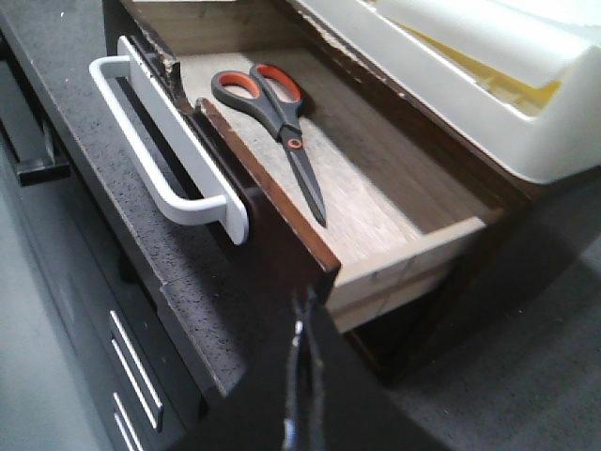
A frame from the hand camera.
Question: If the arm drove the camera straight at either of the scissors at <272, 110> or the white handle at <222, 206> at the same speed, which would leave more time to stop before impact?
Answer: the scissors

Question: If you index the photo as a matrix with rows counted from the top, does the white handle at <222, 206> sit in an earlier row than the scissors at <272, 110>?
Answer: no

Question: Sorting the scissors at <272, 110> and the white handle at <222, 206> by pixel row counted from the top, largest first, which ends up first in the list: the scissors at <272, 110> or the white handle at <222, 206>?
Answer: the white handle

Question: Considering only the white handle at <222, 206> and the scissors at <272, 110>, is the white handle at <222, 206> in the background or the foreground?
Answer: the foreground

